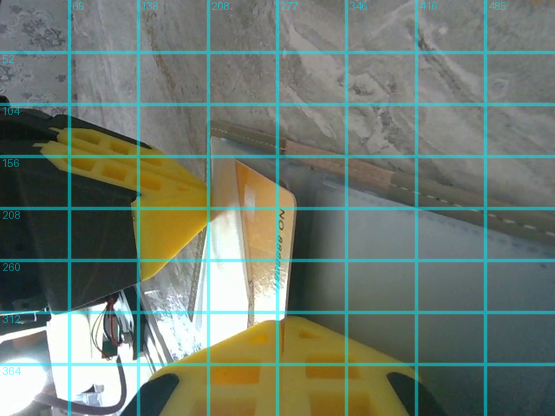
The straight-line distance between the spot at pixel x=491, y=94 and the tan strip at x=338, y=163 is 4.1 centimetres.
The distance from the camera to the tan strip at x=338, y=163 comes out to 9.6 centimetres.
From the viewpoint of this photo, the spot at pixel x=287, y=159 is 11.4 centimetres away.
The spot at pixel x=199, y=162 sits 17.2 centimetres from the camera.
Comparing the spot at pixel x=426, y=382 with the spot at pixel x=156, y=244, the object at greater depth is the spot at pixel x=156, y=244.
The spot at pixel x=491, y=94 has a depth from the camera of 6.3 centimetres.
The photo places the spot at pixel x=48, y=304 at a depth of 12.2 centimetres.
